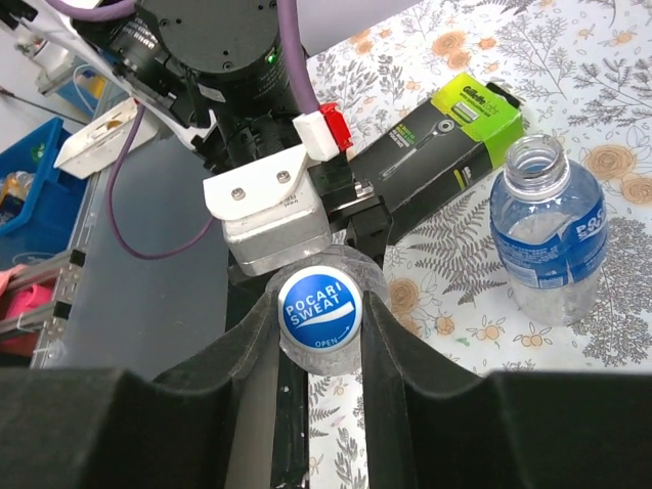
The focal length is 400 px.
In this photo, of point (99, 16) and point (556, 442), the one closer to the camera is point (556, 442).
The Euclidean distance from point (85, 337) to point (37, 290) measures twenty-two centimetres.
The distance from the camera to point (35, 117) is one hundred ninety-seven centimetres.
